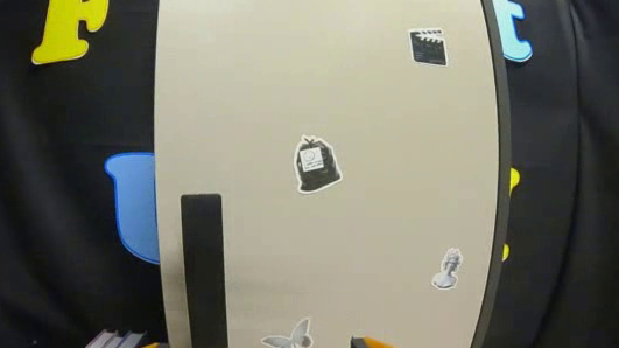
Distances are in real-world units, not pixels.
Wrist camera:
**Checking: how far is the point at x=589, y=151 from the point at x=39, y=193?**
Around 1.573 meters

**Checking: how far is the point at x=537, y=27 from the point at x=515, y=32?**
Around 0.108 meters

**Checking: how far is the point at x=18, y=234 from the point at x=90, y=94?**
Around 0.484 meters

**In terms of depth, which comes first from the camera: the point at x=39, y=193 or the point at x=589, y=151?**
The point at x=39, y=193

**Seen from the camera, which is farther off, the point at x=534, y=194 or the point at x=18, y=234?**
The point at x=534, y=194

**Tell me the distance between the camera and the point at x=515, y=32.**
Around 0.946 meters

